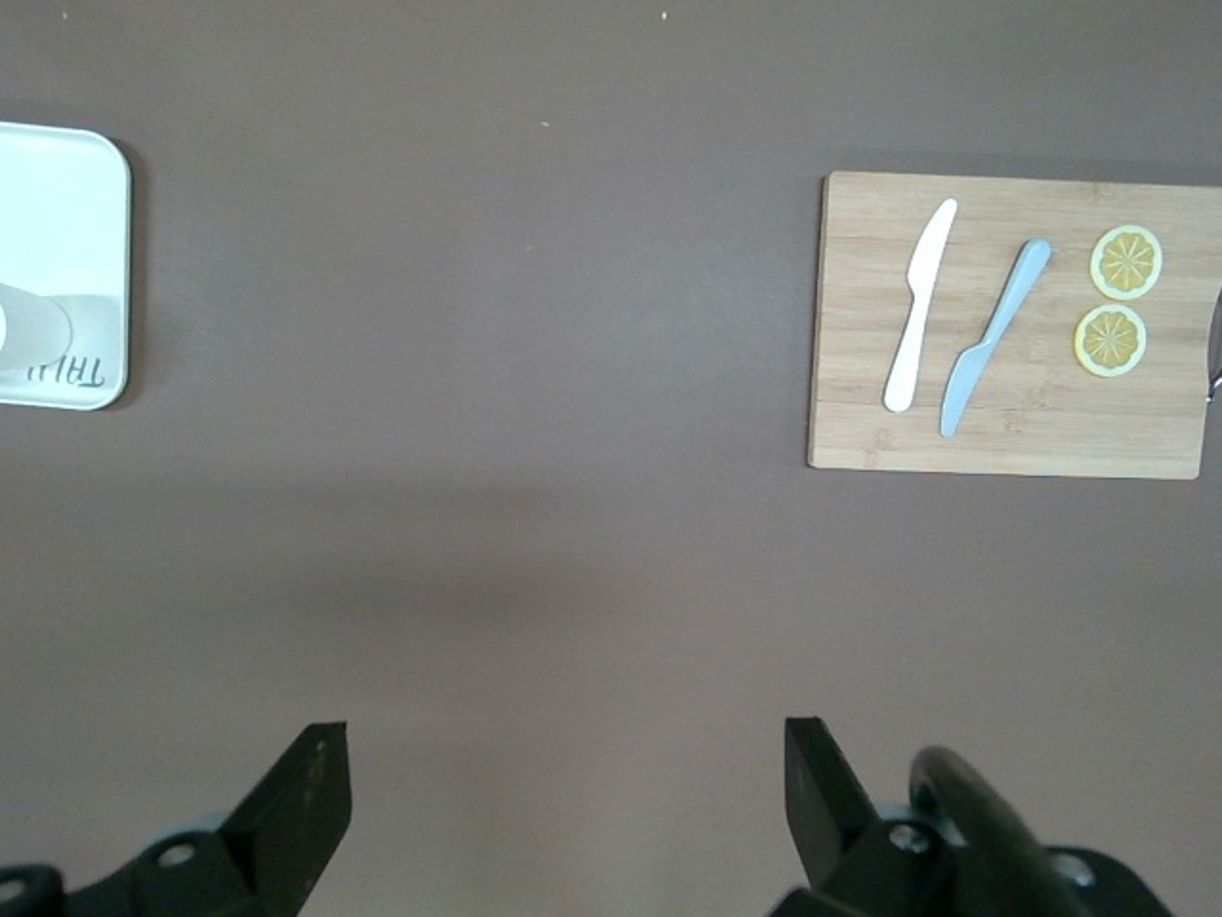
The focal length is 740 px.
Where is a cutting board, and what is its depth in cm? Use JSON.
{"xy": [1041, 415], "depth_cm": 61.0}
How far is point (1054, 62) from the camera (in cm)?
59.4
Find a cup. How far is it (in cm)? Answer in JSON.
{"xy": [35, 329], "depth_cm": 59.8}
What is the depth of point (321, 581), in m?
0.631
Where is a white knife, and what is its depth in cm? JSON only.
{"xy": [923, 268], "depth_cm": 59.4}
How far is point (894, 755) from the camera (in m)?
0.654
